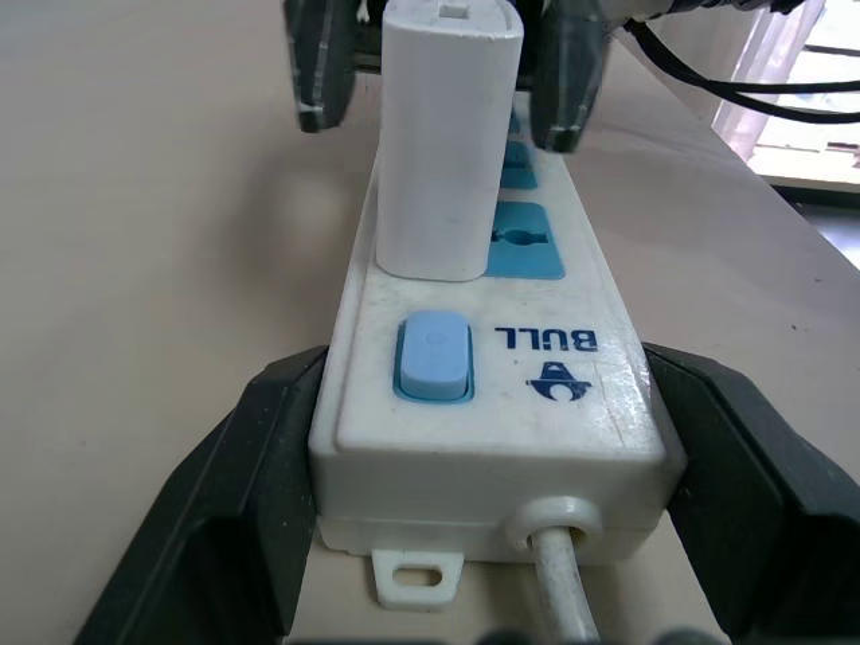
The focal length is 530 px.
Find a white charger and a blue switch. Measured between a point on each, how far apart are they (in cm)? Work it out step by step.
White charger: at (444, 149), depth ≈ 9.2 cm
Blue switch: at (433, 358), depth ≈ 8.9 cm
Difference across the image ≈ 3.6 cm
Depth difference = 9.2 − 8.9 = 0.3 cm
Total distance = √(difference across the image² + depth difference²) = √(3.6² + 0.3²) = 3.6 cm
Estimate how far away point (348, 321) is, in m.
0.10
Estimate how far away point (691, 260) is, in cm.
19.3
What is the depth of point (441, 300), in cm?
10.6
